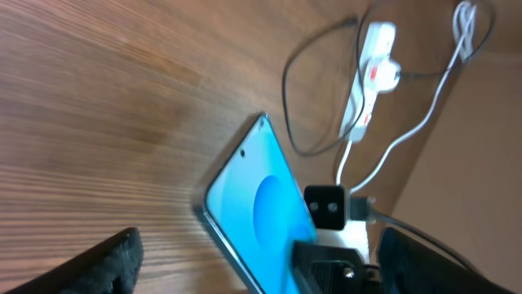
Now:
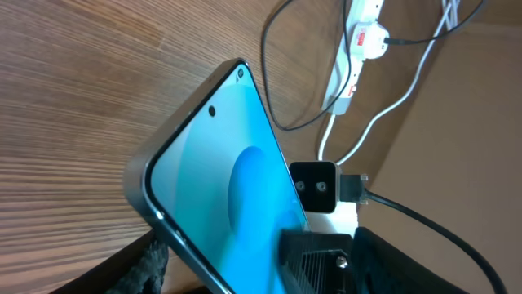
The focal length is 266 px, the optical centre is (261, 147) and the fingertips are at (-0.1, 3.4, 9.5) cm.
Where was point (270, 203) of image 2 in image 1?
[284, 219]
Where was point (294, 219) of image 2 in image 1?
[306, 233]
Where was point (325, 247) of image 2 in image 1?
[332, 257]
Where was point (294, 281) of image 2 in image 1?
[305, 282]
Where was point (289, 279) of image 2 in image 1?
[301, 280]
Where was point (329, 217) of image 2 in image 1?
[340, 234]
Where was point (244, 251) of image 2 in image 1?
[263, 253]
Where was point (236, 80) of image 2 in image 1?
[258, 129]
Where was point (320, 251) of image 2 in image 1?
[328, 260]
